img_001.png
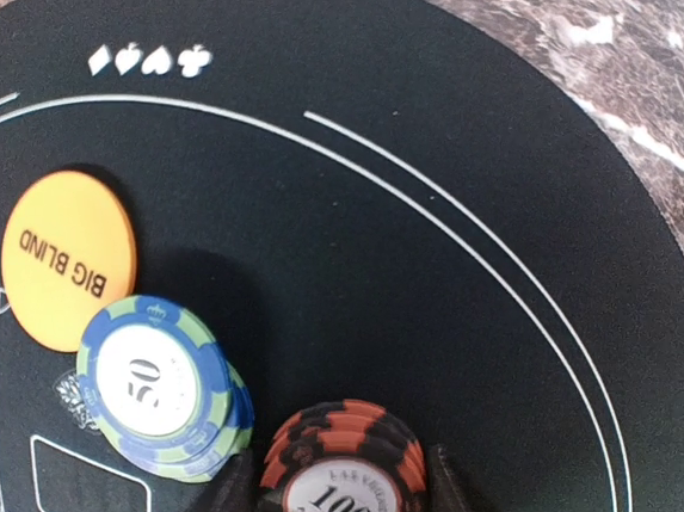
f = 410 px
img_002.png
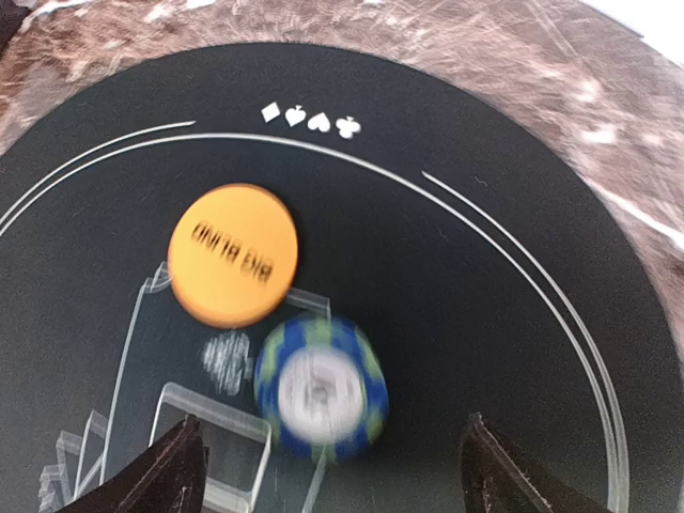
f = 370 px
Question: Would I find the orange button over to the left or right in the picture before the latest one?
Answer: left

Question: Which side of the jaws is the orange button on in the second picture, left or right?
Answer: left

